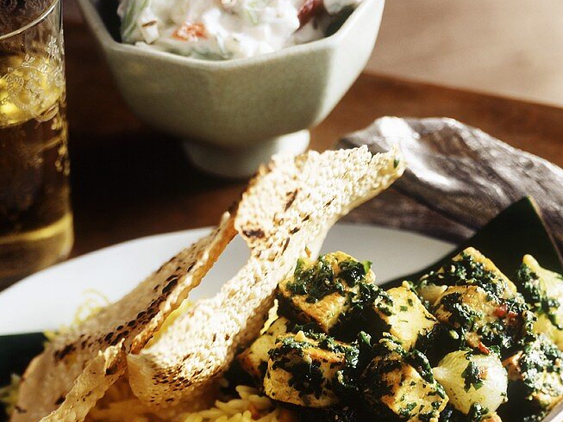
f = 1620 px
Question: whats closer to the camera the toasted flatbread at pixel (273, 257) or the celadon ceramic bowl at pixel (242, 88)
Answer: The toasted flatbread

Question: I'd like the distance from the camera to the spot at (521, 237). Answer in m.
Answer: 0.670 meters

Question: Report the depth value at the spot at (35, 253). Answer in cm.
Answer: 68.3 centimeters

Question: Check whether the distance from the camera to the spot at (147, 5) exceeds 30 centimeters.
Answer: Yes

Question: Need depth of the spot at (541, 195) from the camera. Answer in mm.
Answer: 694 millimeters

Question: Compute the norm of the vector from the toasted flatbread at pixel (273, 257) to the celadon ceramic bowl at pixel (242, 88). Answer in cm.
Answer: 11.7 centimeters

